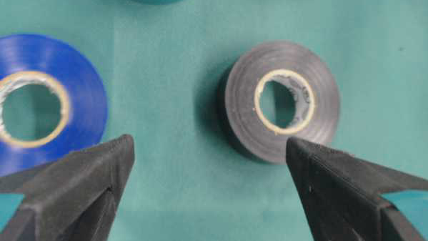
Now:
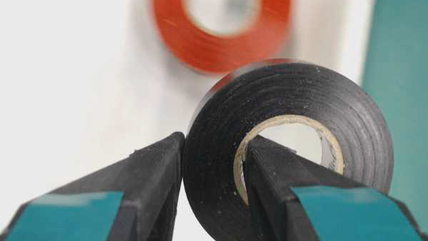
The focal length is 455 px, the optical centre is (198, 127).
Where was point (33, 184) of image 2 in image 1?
out of view
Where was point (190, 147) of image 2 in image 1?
moved
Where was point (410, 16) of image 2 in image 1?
out of view
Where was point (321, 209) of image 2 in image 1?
on the gripper
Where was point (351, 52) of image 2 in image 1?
out of view
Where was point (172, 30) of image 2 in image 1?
out of view
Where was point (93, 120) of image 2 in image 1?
out of view
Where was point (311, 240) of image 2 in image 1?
on the gripper
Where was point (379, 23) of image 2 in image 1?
out of view
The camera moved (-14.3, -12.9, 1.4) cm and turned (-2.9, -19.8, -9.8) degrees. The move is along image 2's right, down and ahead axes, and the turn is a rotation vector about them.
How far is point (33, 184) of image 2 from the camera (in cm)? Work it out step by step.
In image 1: out of view, so can't triangulate
Depth ≈ 25.1 cm
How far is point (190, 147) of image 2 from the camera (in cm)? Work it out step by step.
In image 1: it moved, so can't triangulate
Depth ≈ 14.1 cm
